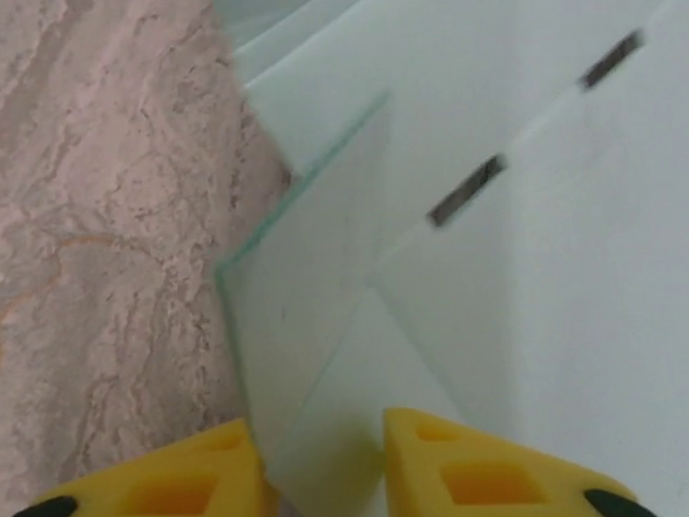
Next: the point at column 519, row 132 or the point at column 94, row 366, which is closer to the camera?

point at column 94, row 366

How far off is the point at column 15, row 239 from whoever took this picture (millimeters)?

100

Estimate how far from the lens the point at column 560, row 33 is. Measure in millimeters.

139

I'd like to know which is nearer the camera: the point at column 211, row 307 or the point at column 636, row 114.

point at column 211, row 307

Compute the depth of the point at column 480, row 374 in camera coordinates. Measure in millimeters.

133

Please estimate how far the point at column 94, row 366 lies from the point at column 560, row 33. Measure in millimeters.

137

